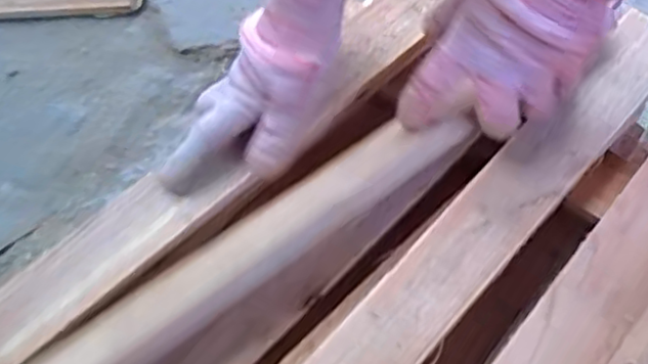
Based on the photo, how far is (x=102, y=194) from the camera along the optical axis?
0.764 meters

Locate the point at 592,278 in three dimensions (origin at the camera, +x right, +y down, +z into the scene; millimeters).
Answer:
(169, 61, 425)

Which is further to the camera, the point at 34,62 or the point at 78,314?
the point at 34,62

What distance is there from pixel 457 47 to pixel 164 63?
48.6cm

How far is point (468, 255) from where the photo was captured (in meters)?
0.444

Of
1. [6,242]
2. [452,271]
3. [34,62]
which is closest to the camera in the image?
[452,271]

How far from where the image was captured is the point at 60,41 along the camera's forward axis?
0.845 metres

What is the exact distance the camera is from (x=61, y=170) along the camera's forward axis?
78.4 centimetres

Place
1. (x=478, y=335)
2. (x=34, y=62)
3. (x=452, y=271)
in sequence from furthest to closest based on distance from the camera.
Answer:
(x=34, y=62)
(x=478, y=335)
(x=452, y=271)

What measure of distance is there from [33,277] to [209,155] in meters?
0.136

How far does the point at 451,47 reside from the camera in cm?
42.1

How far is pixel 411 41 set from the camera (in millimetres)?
514

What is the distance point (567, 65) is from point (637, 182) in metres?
0.100

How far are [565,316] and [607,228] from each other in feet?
0.222

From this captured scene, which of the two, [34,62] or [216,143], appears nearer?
[216,143]

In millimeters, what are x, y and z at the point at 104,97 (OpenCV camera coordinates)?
(-250, -98, 814)

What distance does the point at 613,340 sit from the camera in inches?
16.16

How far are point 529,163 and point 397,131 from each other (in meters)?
0.093

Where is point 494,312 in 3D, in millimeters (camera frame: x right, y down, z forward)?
(123, 93, 491)

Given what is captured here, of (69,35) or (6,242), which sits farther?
(69,35)

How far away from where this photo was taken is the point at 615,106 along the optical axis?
46.9 centimetres

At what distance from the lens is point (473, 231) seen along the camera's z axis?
44.9 cm

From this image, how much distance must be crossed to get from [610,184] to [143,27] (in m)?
0.588
